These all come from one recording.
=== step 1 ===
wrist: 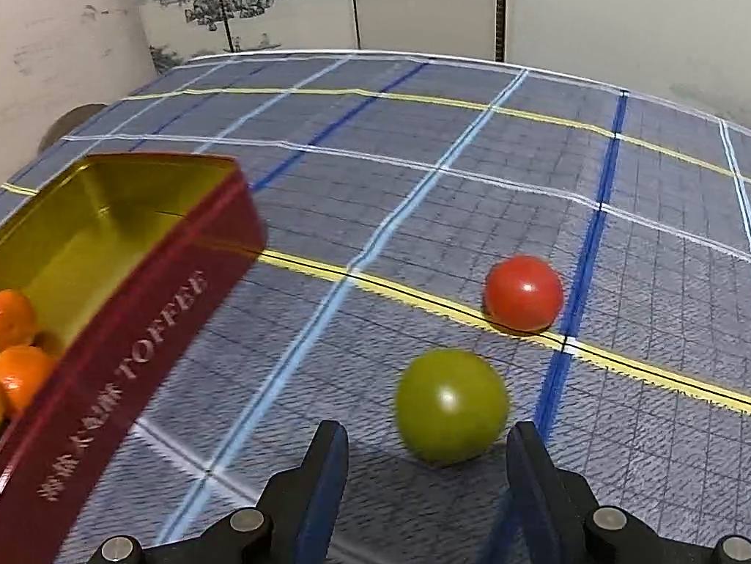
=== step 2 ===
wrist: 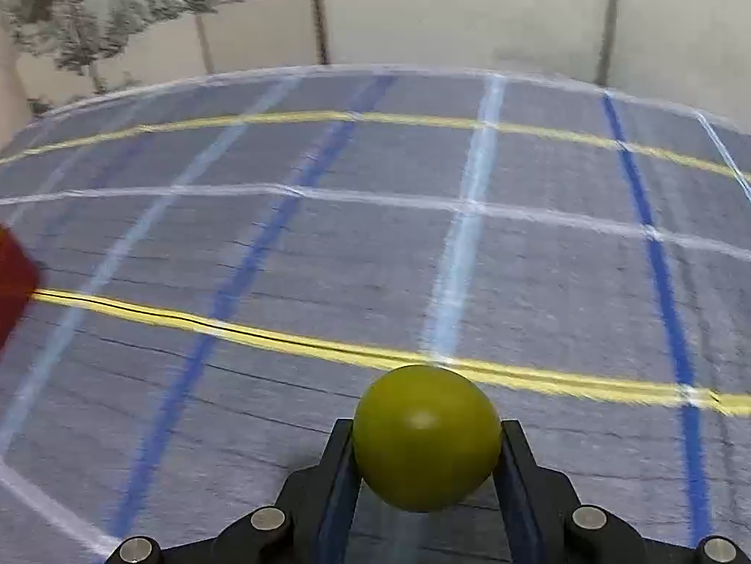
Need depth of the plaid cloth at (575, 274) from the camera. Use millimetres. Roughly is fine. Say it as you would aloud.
Two hundred six millimetres
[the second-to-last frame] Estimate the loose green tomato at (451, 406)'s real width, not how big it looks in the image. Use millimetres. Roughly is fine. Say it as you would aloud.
Thirty-seven millimetres
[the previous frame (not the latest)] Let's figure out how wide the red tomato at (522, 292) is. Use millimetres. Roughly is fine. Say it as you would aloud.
Thirty-three millimetres
